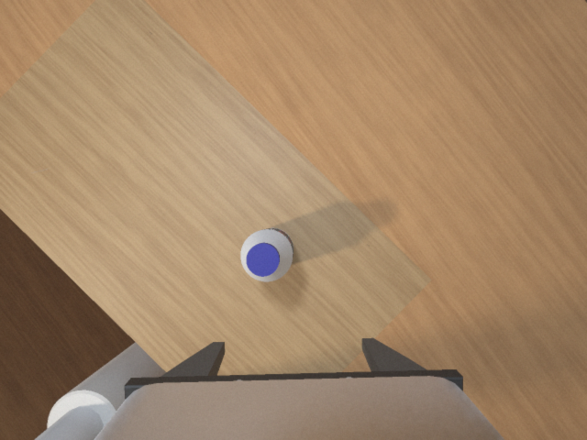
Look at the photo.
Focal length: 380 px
(1) Of the two, the spot at pixel (x=88, y=331) and the spot at pixel (x=24, y=129), which is closest to the camera?
Solution: Looks like the spot at pixel (x=24, y=129).
(2) How far does the bottle at (x=267, y=254) lie from the point of view of this shot? (Unit: cm)
Solution: About 34.1 cm.
(3) Check: the spot at pixel (x=437, y=203) nearer than 80 cm to camera? Answer yes or no.
Solution: Yes
(4) how far is it the bottle at (x=267, y=254) to the spot at pixel (x=24, y=129)
(Unit: cm)
Solution: Best guess: 38.5 cm.
(5) How far is the spot at pixel (x=577, y=439) from me, looking through this camera? (Unit: cm)
Solution: Maybe 48.0 cm.
(6) The spot at pixel (x=326, y=194) — depth? (Unit: cm)
Solution: Roughly 48.4 cm from the viewpoint.
(7) I need the actual distance from the spot at pixel (x=394, y=281) to the spot at pixel (x=437, y=203), not the on-screen one. (Unit: cm)
Solution: 11.4 cm or so.
(8) How far does the camera sit from the spot at pixel (x=394, y=281)? (Unit: cm)
Solution: Maybe 48.3 cm.
